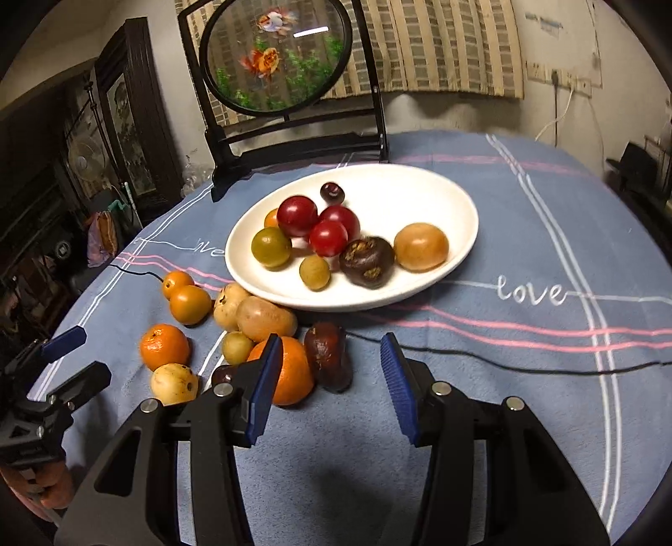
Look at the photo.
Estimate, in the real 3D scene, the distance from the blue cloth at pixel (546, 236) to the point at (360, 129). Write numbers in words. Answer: Ninety-eight centimetres.
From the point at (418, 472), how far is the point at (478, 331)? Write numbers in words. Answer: Ten centimetres.
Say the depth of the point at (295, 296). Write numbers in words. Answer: Twenty-one centimetres.
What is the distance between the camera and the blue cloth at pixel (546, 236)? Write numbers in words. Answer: Twenty centimetres.
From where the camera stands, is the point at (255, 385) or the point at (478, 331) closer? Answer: The point at (255, 385).
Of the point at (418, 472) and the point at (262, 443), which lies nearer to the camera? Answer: The point at (418, 472).
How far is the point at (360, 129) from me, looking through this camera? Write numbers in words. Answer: Ninety-eight centimetres.
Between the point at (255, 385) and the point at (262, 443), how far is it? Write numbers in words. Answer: Nine centimetres.
